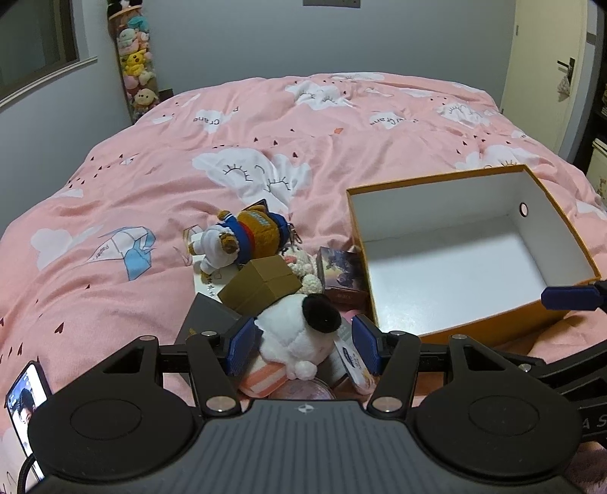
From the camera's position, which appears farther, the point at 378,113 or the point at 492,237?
the point at 378,113

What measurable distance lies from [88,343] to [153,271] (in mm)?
130

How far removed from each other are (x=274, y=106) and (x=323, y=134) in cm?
21.5

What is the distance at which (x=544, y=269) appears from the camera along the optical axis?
1.024ft

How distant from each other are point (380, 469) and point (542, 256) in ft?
1.419

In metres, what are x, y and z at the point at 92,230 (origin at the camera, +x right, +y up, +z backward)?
(-0.332, 0.043, -0.343)

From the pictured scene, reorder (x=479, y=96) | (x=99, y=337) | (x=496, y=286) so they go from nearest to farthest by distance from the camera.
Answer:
(x=99, y=337) → (x=496, y=286) → (x=479, y=96)

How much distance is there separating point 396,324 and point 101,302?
359mm

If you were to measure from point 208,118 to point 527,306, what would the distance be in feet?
2.768

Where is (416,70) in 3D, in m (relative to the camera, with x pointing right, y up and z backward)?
(0.801, 1.381, -1.651)

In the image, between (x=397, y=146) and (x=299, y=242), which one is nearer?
(x=299, y=242)

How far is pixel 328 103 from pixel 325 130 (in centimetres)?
24.3

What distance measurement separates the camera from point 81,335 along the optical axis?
193mm

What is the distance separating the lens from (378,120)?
2.409ft

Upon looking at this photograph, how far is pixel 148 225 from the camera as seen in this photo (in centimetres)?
35.1

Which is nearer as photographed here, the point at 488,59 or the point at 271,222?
the point at 271,222

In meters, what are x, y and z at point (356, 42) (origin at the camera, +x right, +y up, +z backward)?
(0.332, 1.478, -1.513)

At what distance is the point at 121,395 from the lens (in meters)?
0.055

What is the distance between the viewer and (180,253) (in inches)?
13.89

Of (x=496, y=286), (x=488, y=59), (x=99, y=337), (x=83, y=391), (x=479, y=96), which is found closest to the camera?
(x=83, y=391)

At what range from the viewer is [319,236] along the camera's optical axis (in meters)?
0.450

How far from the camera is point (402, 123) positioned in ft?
2.300

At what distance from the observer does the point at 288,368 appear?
0.220m
